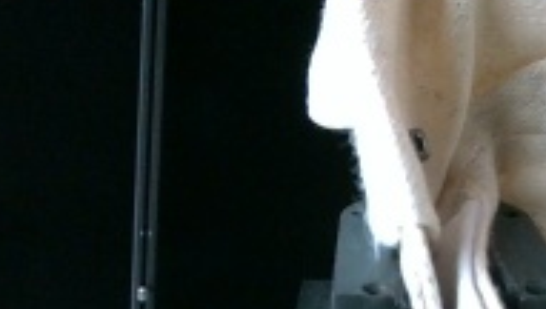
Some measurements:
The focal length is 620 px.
The z-distance from the camera to pixel (27, 238) is 1097 millimetres.
The estimated depth of pixel (192, 70) from the camera is 1121 millimetres.
The depth of pixel (107, 281) is 1128 millimetres.
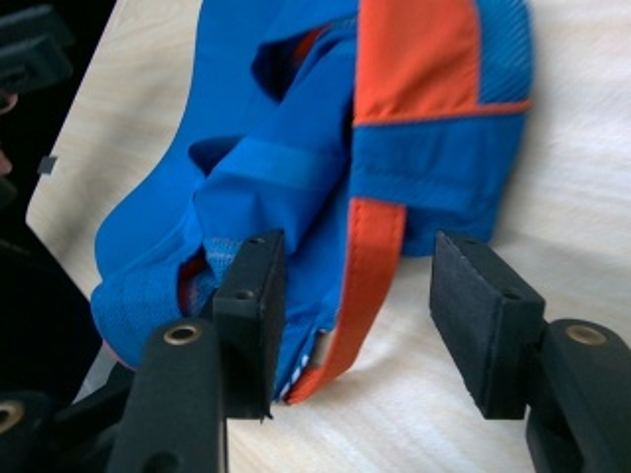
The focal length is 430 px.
The z-distance from the camera to pixel (137, 50) is 388 millimetres.
The estimated depth of pixel (103, 125) from the camera is 387 millimetres.
The depth of pixel (590, 341) is 65 millimetres.
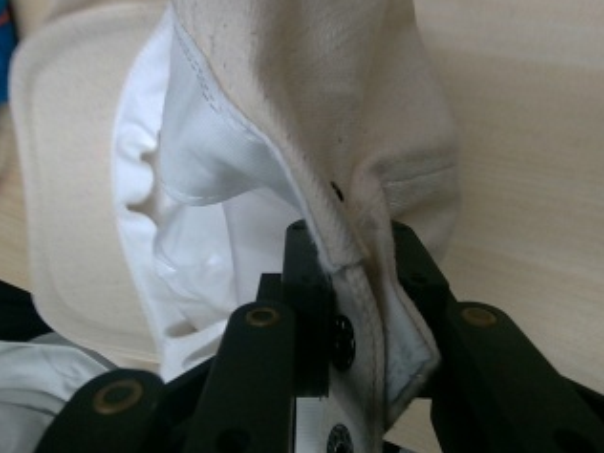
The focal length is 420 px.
The z-distance from the camera to pixel (20, 258) is 284 millimetres.
The estimated depth of pixel (50, 171) from the camera is 258 millimetres.
The depth of pixel (113, 60) is 226 millimetres.
